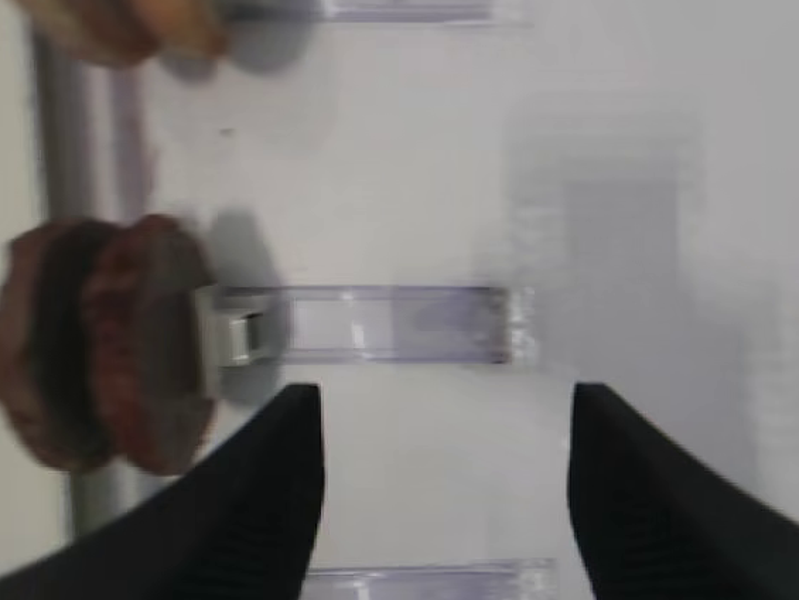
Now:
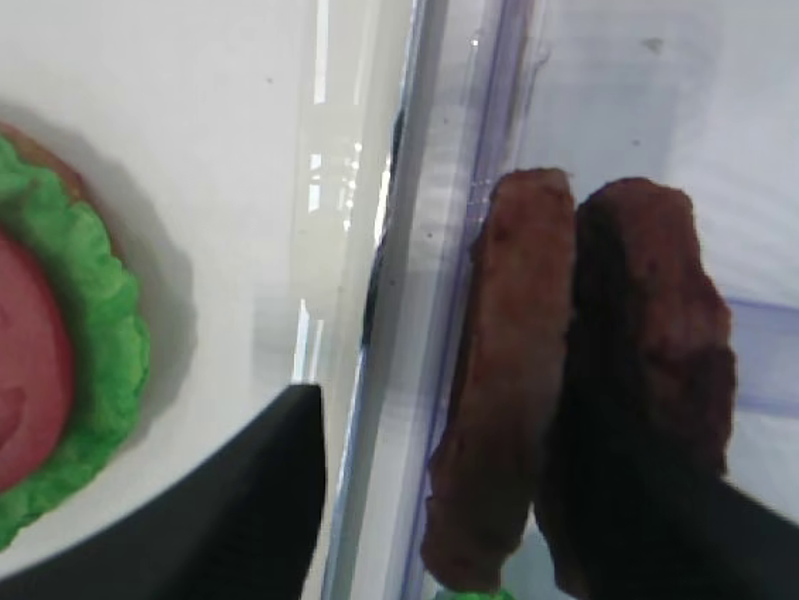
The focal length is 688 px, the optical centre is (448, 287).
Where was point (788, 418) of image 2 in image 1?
[392, 367]
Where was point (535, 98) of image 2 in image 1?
[159, 180]
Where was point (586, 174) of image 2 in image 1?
[205, 222]
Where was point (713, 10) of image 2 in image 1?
[262, 107]
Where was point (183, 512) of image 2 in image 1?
on the gripper
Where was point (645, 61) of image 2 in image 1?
[226, 145]
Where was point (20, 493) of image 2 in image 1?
out of view
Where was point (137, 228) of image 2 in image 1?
out of view
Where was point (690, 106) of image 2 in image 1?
[264, 168]
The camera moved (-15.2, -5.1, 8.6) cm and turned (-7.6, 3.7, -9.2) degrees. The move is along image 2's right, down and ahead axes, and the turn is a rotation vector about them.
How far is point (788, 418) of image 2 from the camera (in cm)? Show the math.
In image 1: (392, 367)
Lens distortion: small
Corrected for the turn = (392, 367) rotated by (7.6, -3.7, 9.2) degrees = (343, 262)
Parallax in x = 343 - 788 = -445 px
Pixels from centre = 343 - 448 = -105 px
Depth = (focal length * move right - pixels from centre * move ahead) / parallax = (688 * (-15.2) - (-105) * 8.6) / (-445) = (-10457.6 - (-903)) / (-445) = -9554.6 / (-445) = 21.5 cm
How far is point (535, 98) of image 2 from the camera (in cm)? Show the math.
In image 1: (159, 180)
Lens distortion: small
Corrected for the turn = (159, 180) rotated by (7.6, -3.7, 9.2) degrees = (124, 27)
Parallax in x = 124 - 535 = -411 px
Pixels from centre = 124 - 448 = -324 px
Depth = (focal length * move right - pixels from centre * move ahead) / parallax = (688 * (-15.2) - (-324) * 8.6) / (-411) = (-10457.6 - (-2786.4)) / (-411) = -7671.2 / (-411) = 18.7 cm
